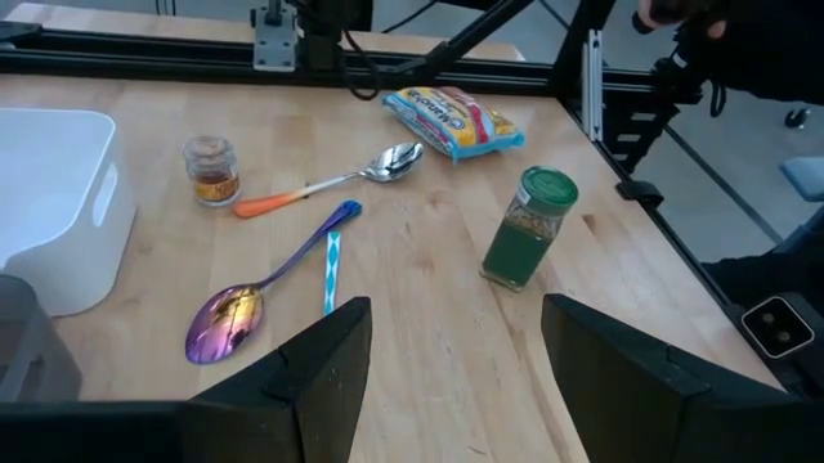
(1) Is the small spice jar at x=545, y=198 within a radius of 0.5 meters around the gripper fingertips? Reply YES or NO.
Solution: YES
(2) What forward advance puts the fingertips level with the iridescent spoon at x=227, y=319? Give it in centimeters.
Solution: Something like 16.3 centimeters.
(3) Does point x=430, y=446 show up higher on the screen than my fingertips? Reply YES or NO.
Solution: NO.
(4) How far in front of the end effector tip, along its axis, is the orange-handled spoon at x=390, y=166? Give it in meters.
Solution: Looks like 0.341 meters.
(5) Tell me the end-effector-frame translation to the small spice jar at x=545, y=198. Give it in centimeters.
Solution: The gripper should go 8.3 centimeters right, 2.3 centimeters down and 19.8 centimeters forward.
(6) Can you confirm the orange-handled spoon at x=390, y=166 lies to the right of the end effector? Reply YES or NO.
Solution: NO
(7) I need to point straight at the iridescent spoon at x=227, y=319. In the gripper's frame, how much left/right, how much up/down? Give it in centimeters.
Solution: Go 14.6 centimeters left and 10.3 centimeters down.
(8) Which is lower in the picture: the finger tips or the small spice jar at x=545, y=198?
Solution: In the picture, the finger tips appear lower than the small spice jar at x=545, y=198.
